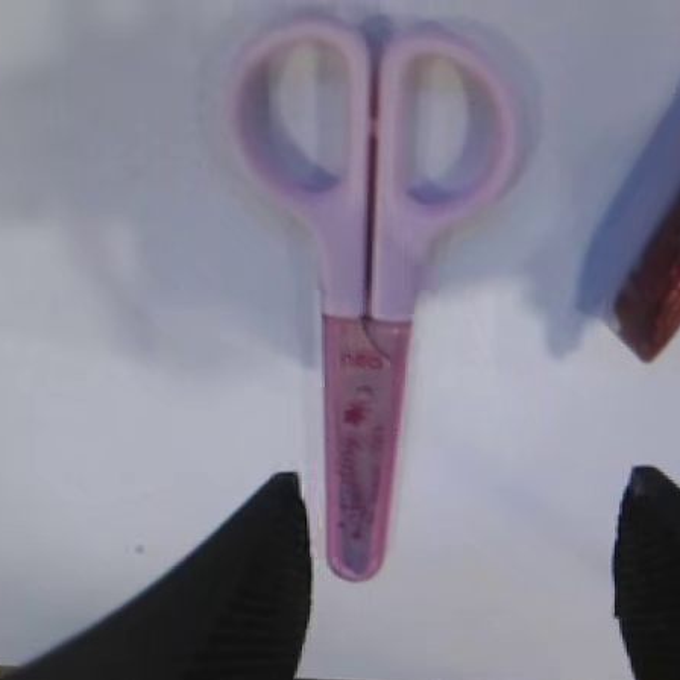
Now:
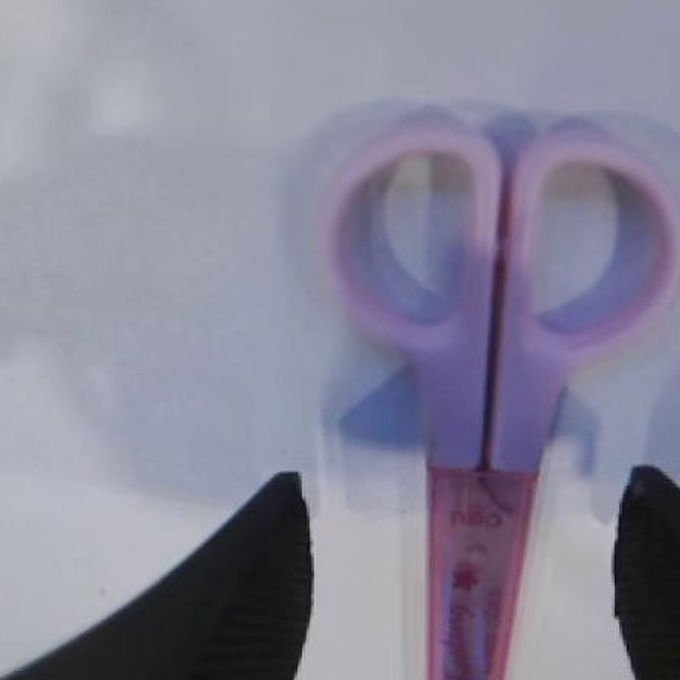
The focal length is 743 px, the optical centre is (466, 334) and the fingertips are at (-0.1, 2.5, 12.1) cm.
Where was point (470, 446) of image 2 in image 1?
[355, 299]
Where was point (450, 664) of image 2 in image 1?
[343, 493]
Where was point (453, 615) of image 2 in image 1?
[344, 447]
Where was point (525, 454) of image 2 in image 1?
[400, 306]
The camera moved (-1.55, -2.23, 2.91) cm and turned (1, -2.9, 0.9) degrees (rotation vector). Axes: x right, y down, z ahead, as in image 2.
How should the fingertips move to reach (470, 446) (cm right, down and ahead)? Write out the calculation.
Same point in image 1: (355, 299)
Lens distortion: small
Corrected for the turn = (355, 299) rotated by (-1, 2.9, -0.9) degrees = (393, 314)
Shift in y = 314 − 446 = -132 px
Pixels from centre = 314 − 334 = -20 px
Depth = (focal length × move down − pixels from centre × move ahead) ÷ shift = (743 × (-2.23) − (-20) × 2.91) ÷ (-132) = (-1656.89 − (-58.2)) ÷ (-132) = -1598.69 ÷ (-132) = 12.1 cm
Right of the camera = (x − centre x) × depth ÷ focal length = (470 − 466) × 12.1 ÷ 743 = 0.1 cm
Down from the camera = (y − centre y) × depth ÷ focal length = (446 − 334) × 12.1 ÷ 743 = 1.8 cm
From the fingertips = (right, down, depth) − fingertips = (0.1, 1.8, 12.1) − (-0.1, 2.5, 12.1) = (0.2, -0.7, 0.0) cm
Between the fingers? yes
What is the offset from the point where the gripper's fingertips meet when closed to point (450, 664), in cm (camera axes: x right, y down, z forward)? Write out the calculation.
Same point in image 1: (343, 493)
Lens distortion: small
Corrected for the turn = (343, 493) rotated by (-1, 2.9, -0.9) degrees = (384, 507)
Shift in y = 507 − 664 = -157 px
Pixels from centre = 507 − 334 = 173 px
Depth = (focal length × move down − pixels from centre × move ahead) ÷ shift = (743 × (-2.23) − 173 × 2.91) ÷ (-157) = (-1656.89 − 503.43) ÷ (-157) = -2160.32 ÷ (-157) = 13.8 cm
Right of the camera = (x − centre x) × depth ÷ focal length = (450 − 466) × 13.8 ÷ 743 = -0.3 cm
Down from the camera = (y − centre y) × depth ÷ focal length = (664 − 334) × 13.8 ÷ 743 = 6.1 cm
From the fingertips = (right, down, depth) − fingertips = (-0.3, 6.1, 13.8) − (-0.1, 2.5, 12.1) = (-0.2, 3.6, 1.7) cm
Between the fingers? no
